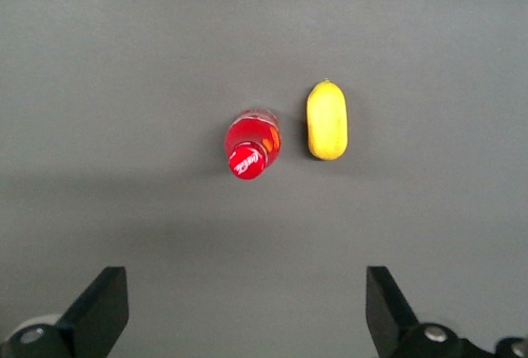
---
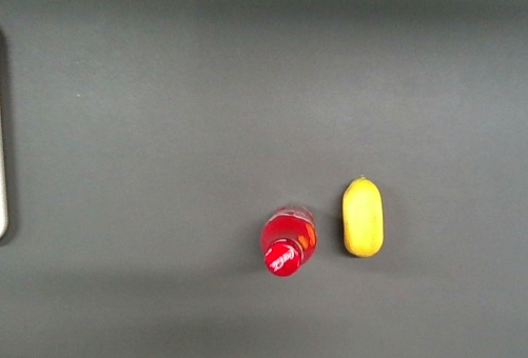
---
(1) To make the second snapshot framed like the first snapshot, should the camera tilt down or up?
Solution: down
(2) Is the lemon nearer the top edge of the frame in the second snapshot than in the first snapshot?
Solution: no
